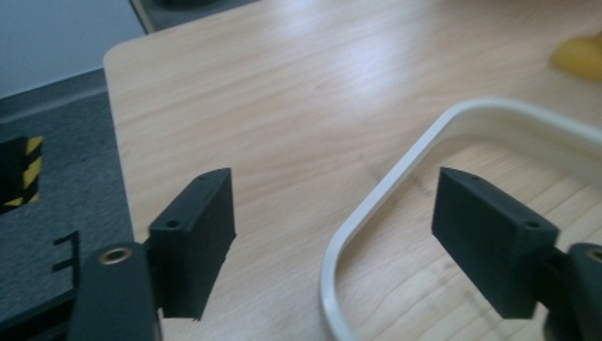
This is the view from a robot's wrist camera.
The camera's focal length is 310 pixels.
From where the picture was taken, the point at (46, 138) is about 44.2 inches away.
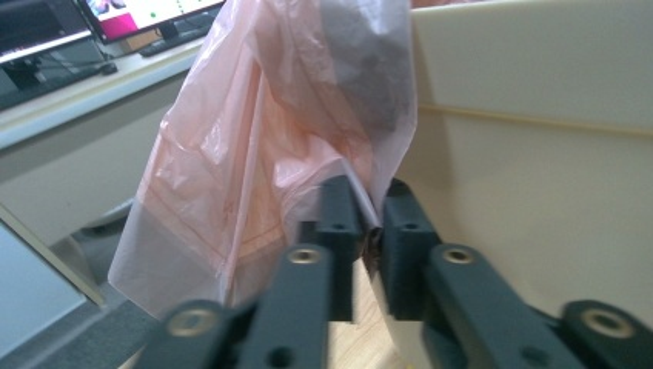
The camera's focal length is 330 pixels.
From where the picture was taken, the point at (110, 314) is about 49.3 inches away.
